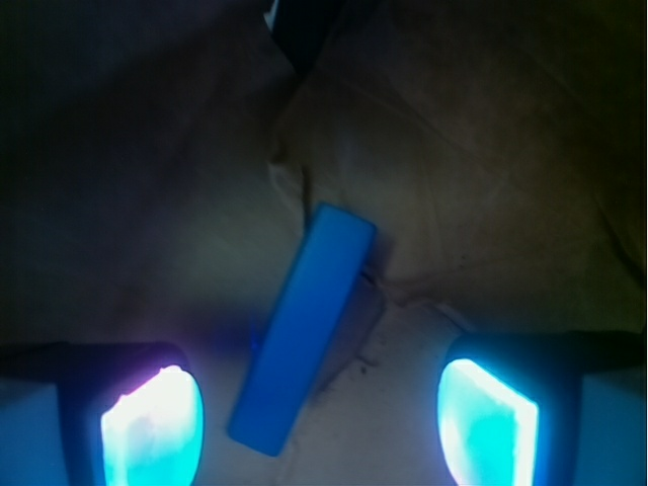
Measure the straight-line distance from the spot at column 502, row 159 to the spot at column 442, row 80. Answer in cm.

Around 3.3 centimeters

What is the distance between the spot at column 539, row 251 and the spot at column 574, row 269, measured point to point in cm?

Around 1.4 centimeters

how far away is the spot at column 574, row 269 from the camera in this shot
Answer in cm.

Around 10.5 centimeters

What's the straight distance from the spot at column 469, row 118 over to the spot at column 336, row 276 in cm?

Around 6.9 centimeters

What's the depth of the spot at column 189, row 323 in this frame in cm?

Around 11.1 centimeters

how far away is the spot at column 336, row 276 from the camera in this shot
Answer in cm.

Around 10.2 centimeters

